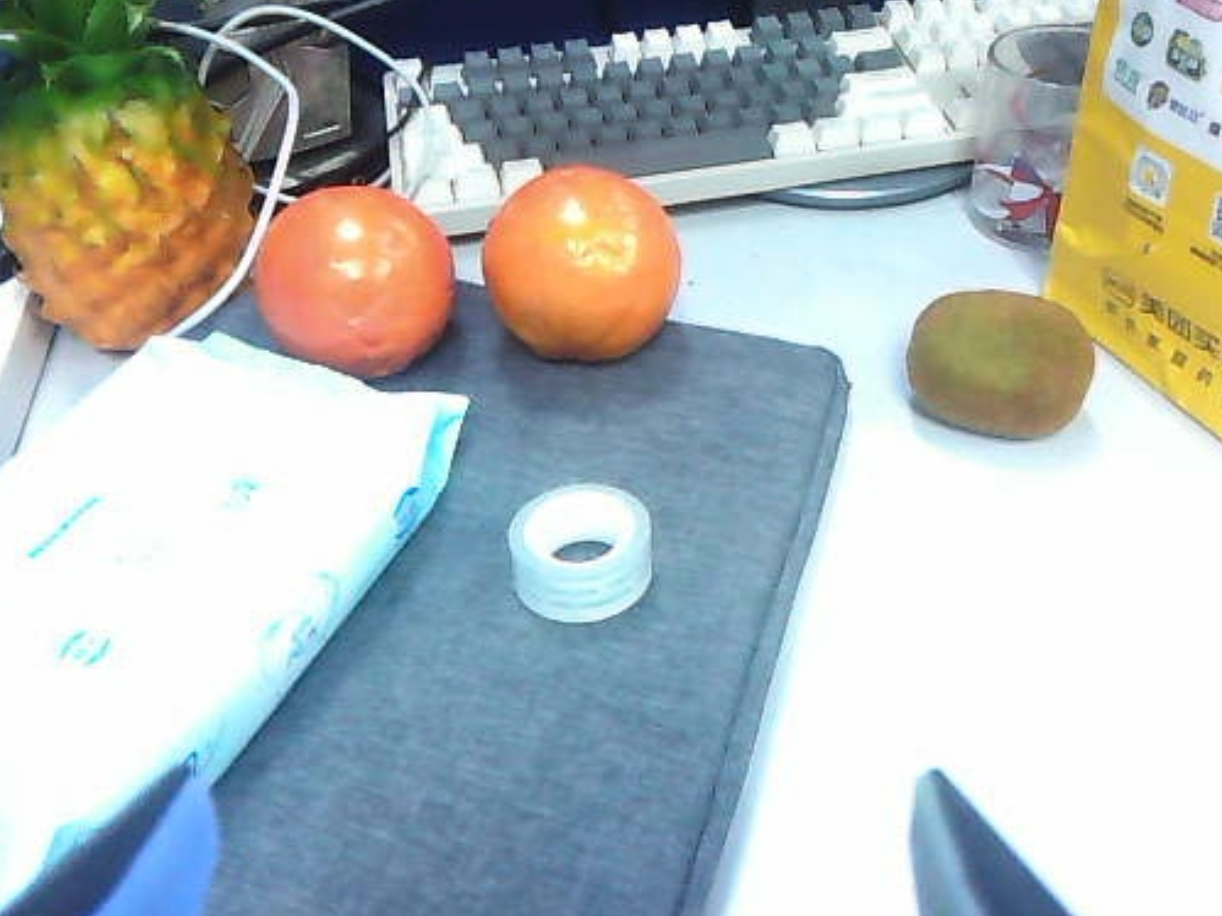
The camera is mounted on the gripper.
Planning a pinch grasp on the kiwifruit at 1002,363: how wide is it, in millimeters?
70 millimeters
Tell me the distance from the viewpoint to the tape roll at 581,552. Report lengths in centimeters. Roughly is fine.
37 centimeters
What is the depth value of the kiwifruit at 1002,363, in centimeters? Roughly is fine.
43 centimeters
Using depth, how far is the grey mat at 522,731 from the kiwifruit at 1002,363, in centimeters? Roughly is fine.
23 centimeters
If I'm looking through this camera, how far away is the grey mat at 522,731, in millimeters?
326 millimeters
